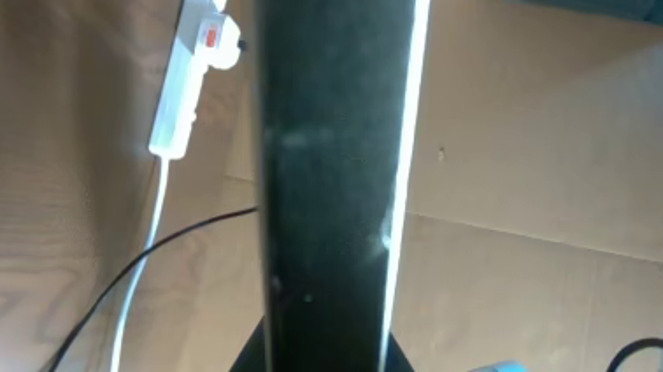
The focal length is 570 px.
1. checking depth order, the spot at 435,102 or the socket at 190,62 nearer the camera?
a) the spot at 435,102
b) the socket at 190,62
b
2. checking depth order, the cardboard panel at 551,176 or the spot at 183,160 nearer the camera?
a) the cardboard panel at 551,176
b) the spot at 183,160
b
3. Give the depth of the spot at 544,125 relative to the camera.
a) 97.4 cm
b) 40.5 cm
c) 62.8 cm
a
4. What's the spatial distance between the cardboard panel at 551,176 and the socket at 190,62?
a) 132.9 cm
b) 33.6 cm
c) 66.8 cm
c
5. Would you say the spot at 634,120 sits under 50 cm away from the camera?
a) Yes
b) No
b
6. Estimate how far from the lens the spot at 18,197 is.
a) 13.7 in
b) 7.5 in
a
